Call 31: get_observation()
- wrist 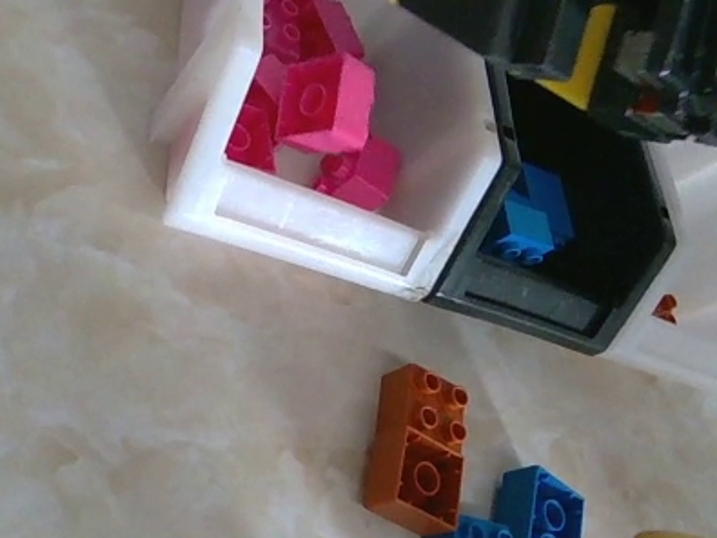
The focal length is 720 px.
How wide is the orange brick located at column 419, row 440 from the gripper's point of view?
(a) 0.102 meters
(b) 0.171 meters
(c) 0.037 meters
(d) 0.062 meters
c
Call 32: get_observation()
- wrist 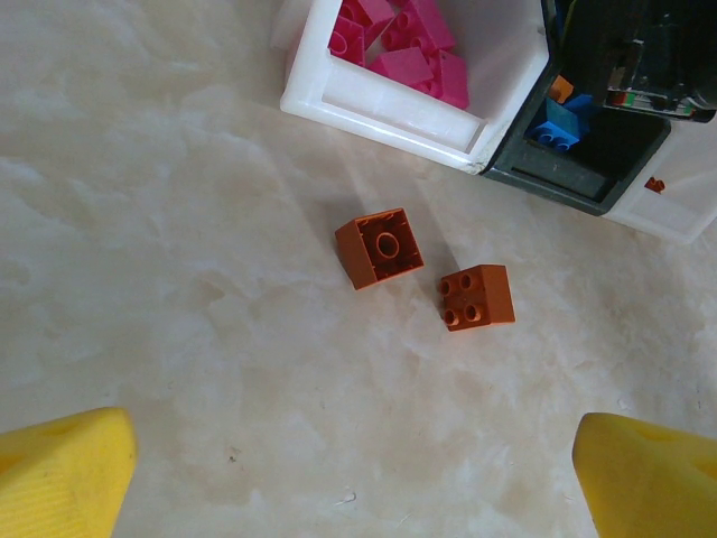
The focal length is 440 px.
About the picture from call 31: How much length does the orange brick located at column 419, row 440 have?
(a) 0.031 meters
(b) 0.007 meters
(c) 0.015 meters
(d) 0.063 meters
d
